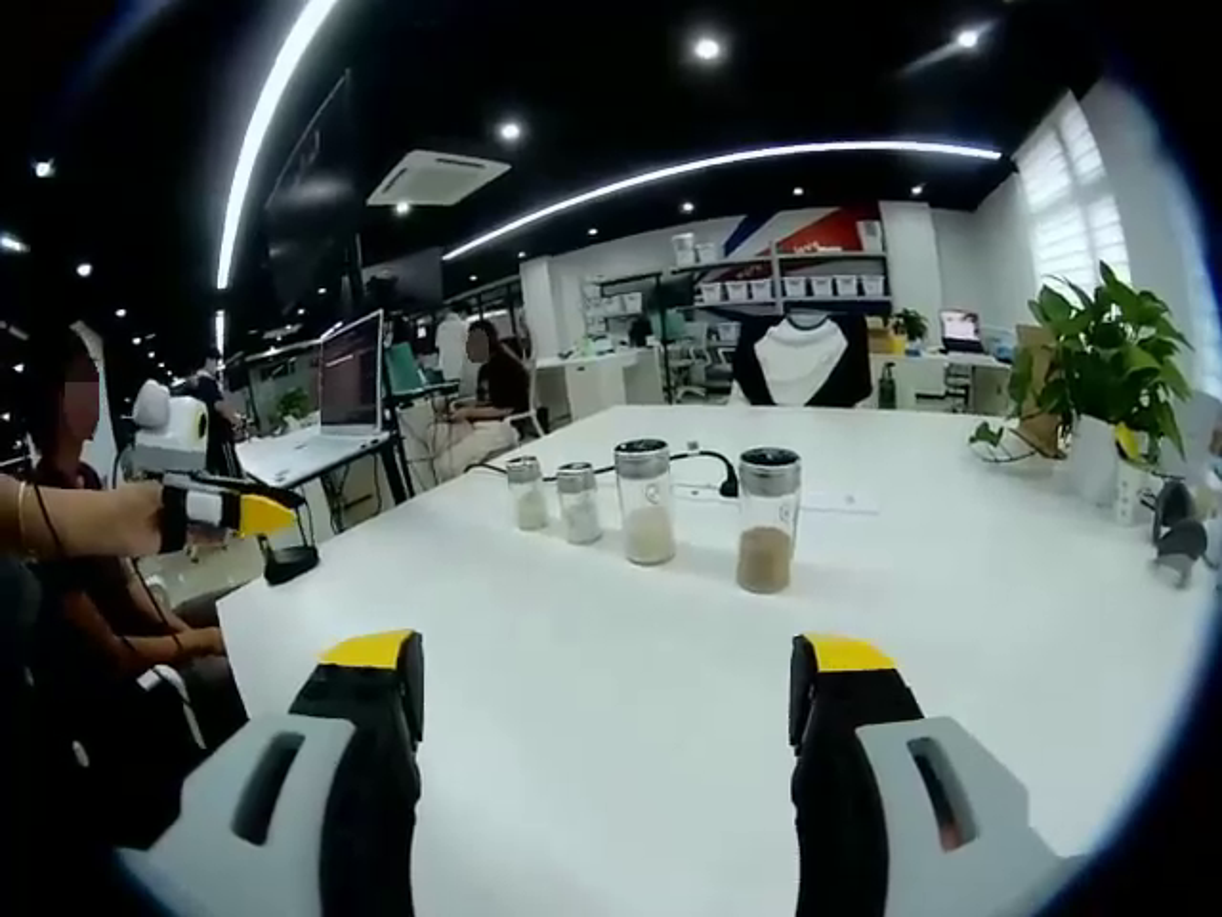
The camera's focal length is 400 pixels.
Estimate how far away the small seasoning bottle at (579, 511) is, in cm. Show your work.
Physical size ≈ 9.7 cm
Edge pixels: (573, 462), (584, 544)
Size in pixels = √((584 − 573)² + (544 − 462)²) = 83 px
Depth = focal length × physical size ÷ size in pixels = 400 × 9.7 ÷ 83 = 46.7 cm
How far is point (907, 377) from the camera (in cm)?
216.8
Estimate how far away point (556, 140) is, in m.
2.71
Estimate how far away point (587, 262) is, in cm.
582.6
